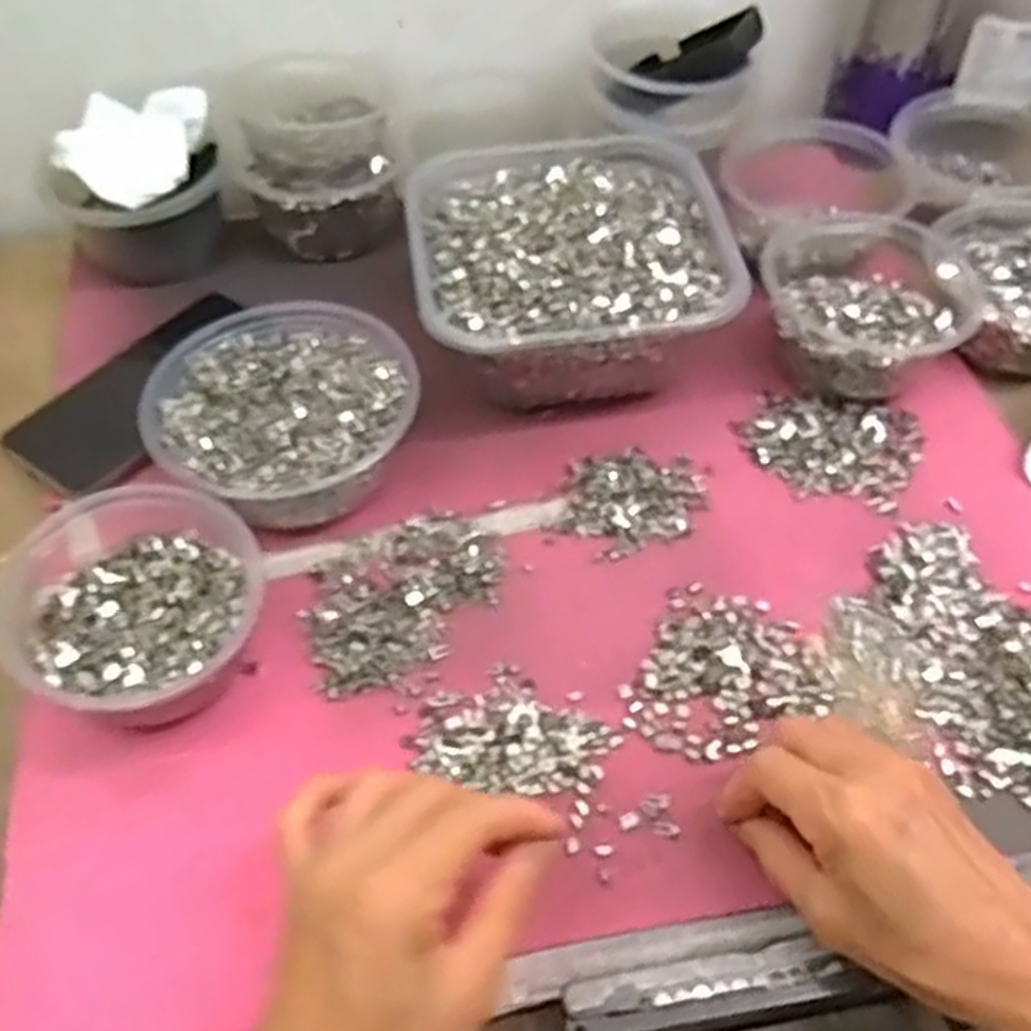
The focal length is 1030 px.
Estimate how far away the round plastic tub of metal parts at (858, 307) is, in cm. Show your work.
Edge pixels: (769, 303), (985, 303)
Actual size ≈ 12.4 cm
Size in the image = 985 - 769 = 216 px
Distance from the camera = focal length * actual size / size in the image = 1030 * 12.4 / 216 = 59.1 cm
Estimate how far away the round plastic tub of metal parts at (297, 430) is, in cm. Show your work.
Edge pixels: (137, 407), (419, 407)
Actual size ≈ 14.9 cm
Size in the image = 419 - 137 = 282 px
Distance from the camera = focal length * actual size / size in the image = 1030 * 14.9 / 282 = 54.4 cm
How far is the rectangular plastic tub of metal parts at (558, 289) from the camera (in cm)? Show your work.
Edge pixels: (412, 274), (749, 274)
Actual size ≈ 19.6 cm
Size in the image = 749 - 412 = 337 px
Distance from the camera = focal length * actual size / size in the image = 1030 * 19.6 / 337 = 59.9 cm
